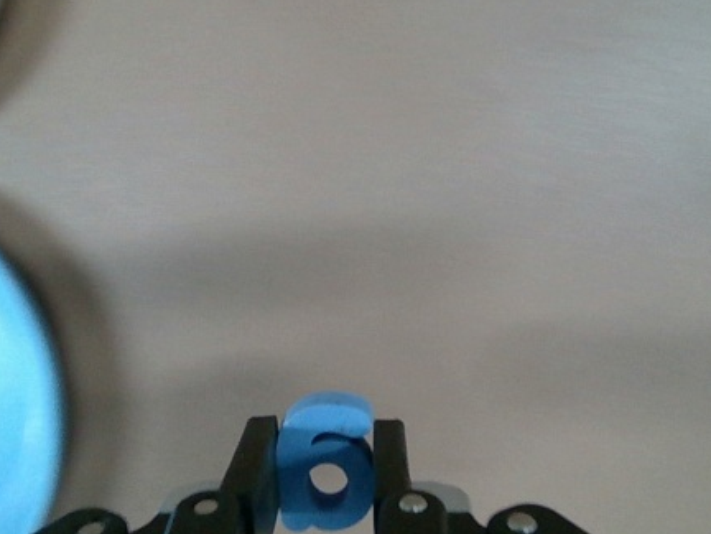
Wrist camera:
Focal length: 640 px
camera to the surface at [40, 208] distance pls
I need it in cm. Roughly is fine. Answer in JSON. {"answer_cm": 28}
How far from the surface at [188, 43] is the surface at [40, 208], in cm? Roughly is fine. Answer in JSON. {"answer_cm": 10}
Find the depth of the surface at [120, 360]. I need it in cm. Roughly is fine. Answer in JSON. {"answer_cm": 28}
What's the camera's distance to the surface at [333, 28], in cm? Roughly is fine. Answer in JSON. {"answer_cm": 25}
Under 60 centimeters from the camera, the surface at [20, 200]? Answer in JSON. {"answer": true}
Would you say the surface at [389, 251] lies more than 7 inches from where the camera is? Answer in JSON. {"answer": true}
